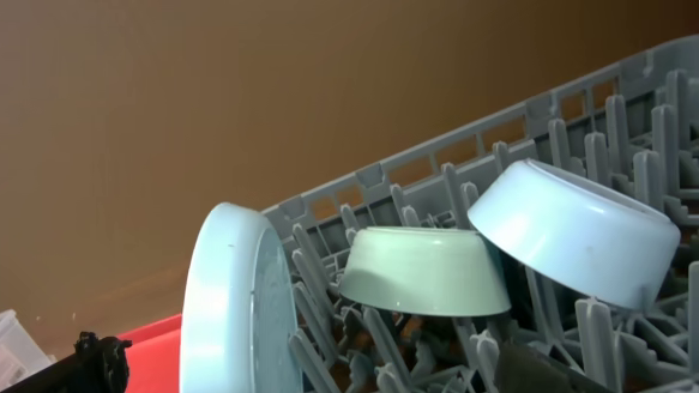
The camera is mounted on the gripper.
<question>Teleop here — fingers closer to the pale green dish at (420,271) or the bowl at (588,235)?</question>
<answer>The pale green dish.</answer>
